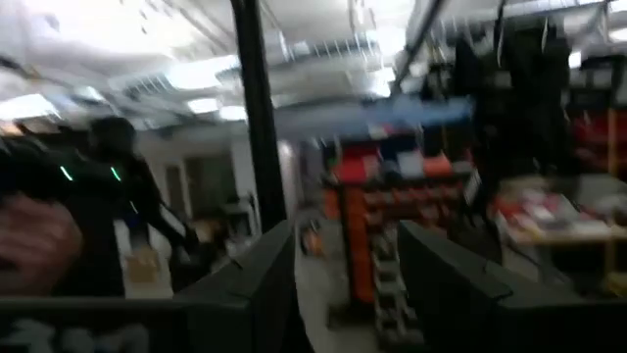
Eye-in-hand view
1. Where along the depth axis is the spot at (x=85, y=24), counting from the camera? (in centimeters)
312.3 cm.
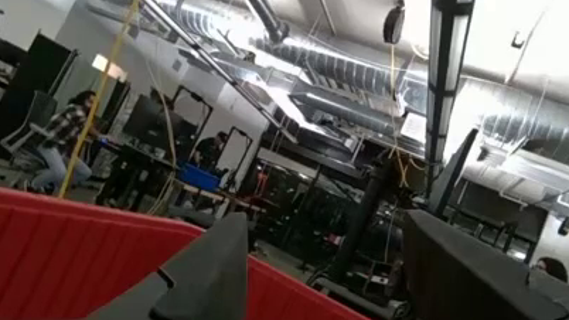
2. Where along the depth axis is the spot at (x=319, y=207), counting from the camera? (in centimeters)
584.4 cm.
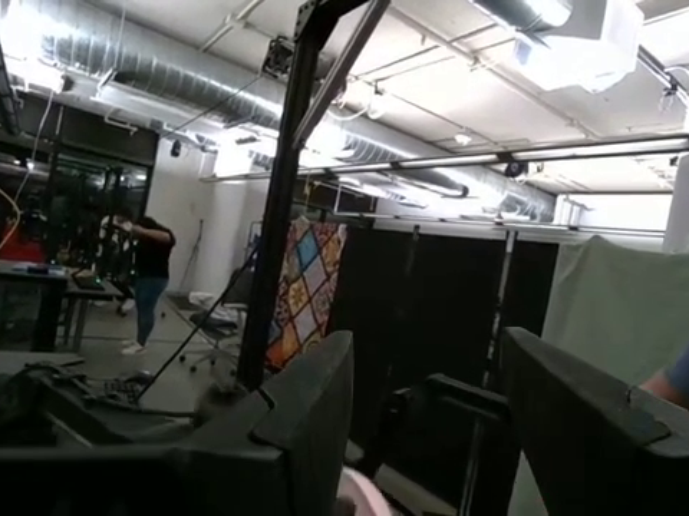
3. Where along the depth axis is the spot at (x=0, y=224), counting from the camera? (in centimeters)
359.1 cm.
